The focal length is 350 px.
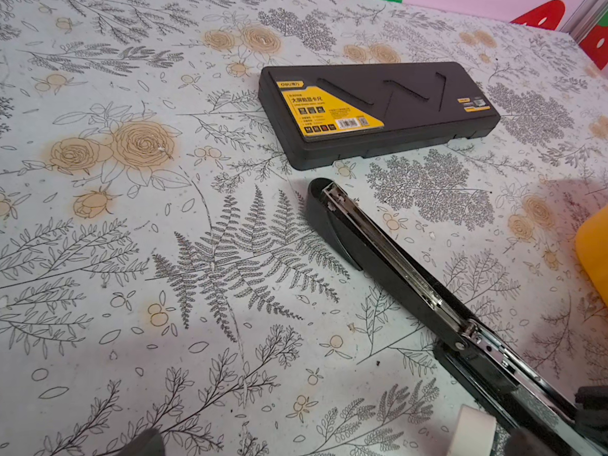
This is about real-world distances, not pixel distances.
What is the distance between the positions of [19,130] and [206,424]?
0.702 ft

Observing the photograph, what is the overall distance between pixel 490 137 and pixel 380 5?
230 millimetres

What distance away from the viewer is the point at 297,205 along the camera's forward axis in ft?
0.893

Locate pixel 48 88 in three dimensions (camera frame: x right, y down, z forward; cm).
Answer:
(-17.9, -9.2, 27.3)

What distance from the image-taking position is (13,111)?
0.843ft

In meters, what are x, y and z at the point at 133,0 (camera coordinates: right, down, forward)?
(-0.153, -0.194, 0.347)

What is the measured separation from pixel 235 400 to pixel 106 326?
80 millimetres

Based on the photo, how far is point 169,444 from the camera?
0.580ft

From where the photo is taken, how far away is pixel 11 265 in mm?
206

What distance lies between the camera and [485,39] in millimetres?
515

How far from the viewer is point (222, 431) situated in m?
0.184

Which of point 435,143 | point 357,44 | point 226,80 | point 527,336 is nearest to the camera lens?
point 527,336

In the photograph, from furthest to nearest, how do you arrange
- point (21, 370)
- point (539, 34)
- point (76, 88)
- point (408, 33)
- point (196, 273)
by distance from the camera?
point (539, 34), point (408, 33), point (76, 88), point (196, 273), point (21, 370)

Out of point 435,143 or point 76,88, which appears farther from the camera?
point 435,143

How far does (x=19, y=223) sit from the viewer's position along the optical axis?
21.9cm

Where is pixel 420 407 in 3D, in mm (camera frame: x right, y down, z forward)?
(75, 108, 212)

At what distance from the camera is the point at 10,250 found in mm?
210

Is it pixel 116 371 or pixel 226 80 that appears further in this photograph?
pixel 226 80

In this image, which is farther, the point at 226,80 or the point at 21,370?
the point at 226,80

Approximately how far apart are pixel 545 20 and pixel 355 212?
687mm

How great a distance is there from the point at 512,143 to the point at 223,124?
12.78 inches

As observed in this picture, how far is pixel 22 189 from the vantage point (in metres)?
0.230

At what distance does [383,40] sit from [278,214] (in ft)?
0.952
